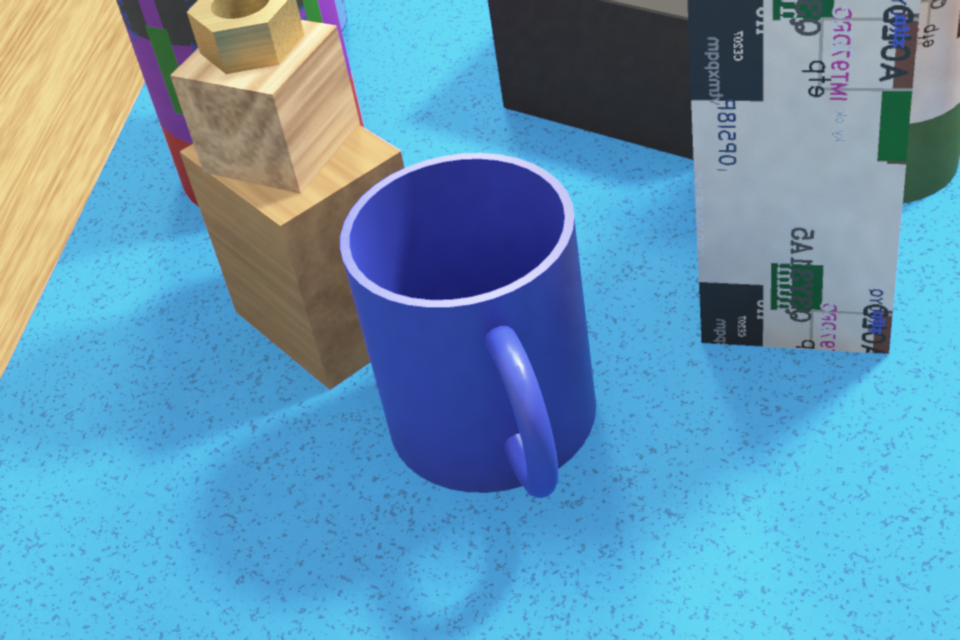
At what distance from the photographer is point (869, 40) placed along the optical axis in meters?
0.430

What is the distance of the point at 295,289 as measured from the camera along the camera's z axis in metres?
0.512

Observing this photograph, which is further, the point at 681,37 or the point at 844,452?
the point at 681,37

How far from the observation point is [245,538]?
1.632 feet

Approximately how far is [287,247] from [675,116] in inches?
7.69

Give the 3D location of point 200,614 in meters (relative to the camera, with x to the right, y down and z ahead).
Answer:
(-0.094, 0.099, 0.476)

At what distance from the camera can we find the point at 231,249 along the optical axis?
1.785 ft

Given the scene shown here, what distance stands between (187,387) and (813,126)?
10.18 inches

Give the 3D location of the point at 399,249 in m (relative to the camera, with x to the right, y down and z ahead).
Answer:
(-0.029, -0.025, 0.504)

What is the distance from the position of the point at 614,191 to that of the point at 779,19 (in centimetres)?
18.3

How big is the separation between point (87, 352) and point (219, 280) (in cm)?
6.2

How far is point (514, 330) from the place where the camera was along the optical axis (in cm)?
44.8

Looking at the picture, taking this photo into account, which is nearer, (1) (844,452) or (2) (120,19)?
(1) (844,452)

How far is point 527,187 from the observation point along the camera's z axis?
48.7 cm

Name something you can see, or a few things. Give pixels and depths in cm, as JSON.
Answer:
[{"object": "cube", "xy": [271, 113], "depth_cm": 47.7}]

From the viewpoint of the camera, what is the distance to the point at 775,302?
512mm

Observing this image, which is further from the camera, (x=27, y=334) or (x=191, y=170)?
(x=27, y=334)

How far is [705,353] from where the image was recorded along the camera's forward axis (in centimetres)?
53.2
